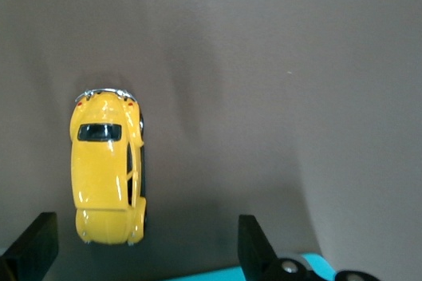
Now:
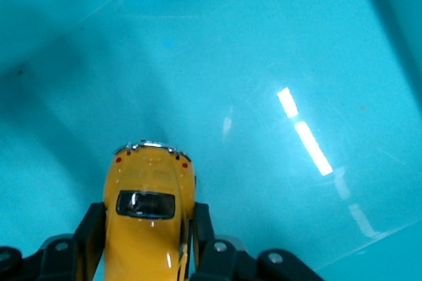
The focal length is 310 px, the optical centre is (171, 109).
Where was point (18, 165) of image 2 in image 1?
out of view
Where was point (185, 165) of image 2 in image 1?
moved
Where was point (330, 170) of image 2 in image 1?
out of view
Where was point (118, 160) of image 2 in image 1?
moved
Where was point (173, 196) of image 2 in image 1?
moved
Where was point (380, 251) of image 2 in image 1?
out of view
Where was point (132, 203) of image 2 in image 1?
moved
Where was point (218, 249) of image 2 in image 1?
on the gripper
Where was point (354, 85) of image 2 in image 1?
out of view
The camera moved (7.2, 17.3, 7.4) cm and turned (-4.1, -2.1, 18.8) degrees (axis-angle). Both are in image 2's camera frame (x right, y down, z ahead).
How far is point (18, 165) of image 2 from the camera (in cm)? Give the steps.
Match in image 1: out of view, so can't triangulate
Estimated depth ~ 19.2 cm
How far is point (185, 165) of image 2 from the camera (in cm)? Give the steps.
Match in image 1: it moved, so can't triangulate
Estimated depth ~ 15.1 cm
